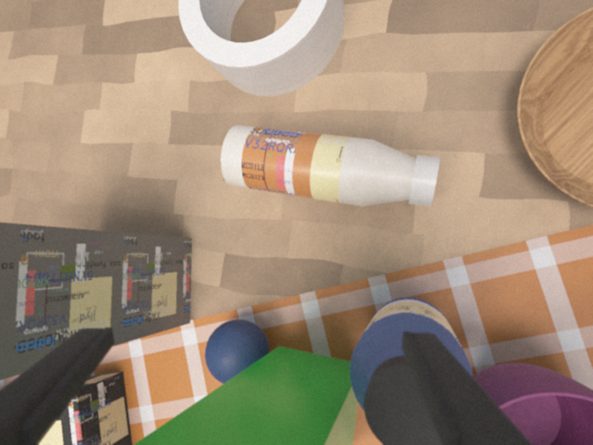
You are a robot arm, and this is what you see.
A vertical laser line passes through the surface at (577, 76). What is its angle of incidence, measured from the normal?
~0°
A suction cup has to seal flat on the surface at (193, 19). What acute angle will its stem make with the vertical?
~0°
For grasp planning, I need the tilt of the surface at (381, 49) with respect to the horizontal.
~0°
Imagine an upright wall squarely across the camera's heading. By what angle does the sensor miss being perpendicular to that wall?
~17°
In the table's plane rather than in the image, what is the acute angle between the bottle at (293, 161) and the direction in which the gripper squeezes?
~10°
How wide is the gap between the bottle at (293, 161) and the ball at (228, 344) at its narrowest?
~89 mm
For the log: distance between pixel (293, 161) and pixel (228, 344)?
~120 mm
